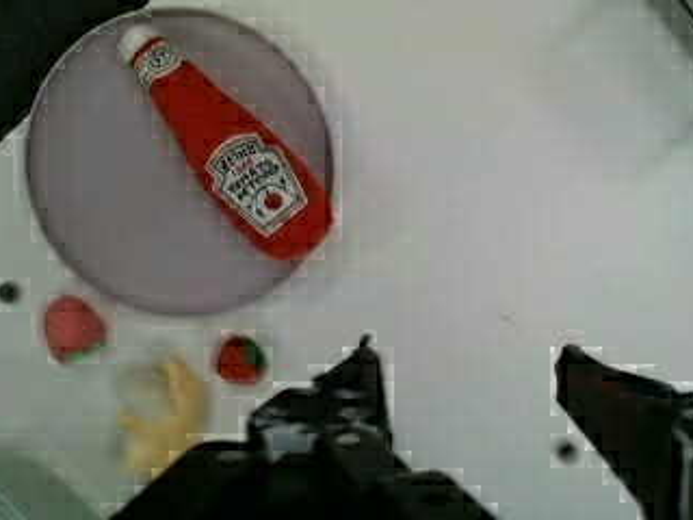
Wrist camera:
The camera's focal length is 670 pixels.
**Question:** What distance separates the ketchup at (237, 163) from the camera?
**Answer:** Depth: 0.49m.

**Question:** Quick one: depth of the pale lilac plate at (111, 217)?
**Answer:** The camera is 0.55m from the pale lilac plate at (111, 217).

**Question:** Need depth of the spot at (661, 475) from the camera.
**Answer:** 0.14m.

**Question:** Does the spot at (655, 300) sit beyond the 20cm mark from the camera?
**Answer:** Yes

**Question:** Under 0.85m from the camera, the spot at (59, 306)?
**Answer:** Yes

